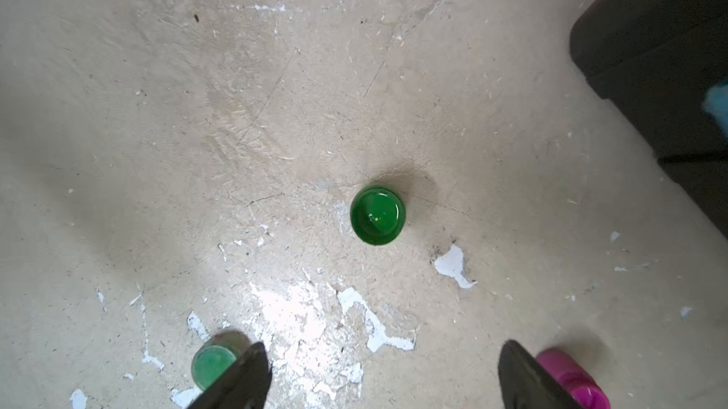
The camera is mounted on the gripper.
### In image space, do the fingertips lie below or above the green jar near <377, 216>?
below

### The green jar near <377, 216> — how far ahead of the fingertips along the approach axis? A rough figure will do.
approximately 0.08 metres

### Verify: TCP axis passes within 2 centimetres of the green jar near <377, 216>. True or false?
true

